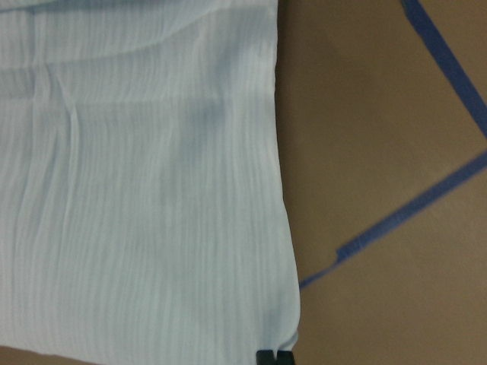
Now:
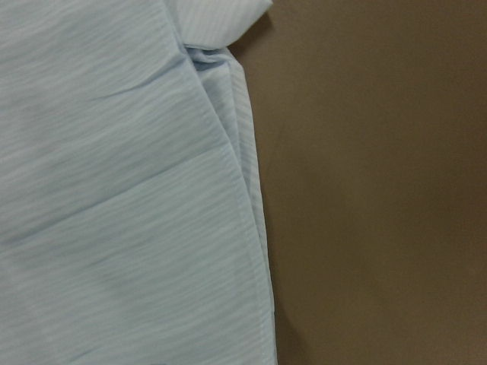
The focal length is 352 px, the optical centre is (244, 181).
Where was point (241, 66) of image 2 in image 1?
out of view
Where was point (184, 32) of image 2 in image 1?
out of view
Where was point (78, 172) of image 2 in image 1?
out of view
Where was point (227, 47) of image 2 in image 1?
out of view
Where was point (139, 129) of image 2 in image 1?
out of view
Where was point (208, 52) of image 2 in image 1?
out of view
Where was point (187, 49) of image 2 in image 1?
out of view
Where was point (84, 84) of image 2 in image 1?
out of view
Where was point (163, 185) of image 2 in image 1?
out of view
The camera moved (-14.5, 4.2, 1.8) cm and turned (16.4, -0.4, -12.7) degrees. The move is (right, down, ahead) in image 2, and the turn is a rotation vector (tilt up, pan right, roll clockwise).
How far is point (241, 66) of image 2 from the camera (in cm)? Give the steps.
In image 1: out of view, so can't triangulate
Estimated depth ≈ 21.2 cm
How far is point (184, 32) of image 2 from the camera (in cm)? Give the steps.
In image 1: out of view, so can't triangulate
Estimated depth ≈ 21.4 cm
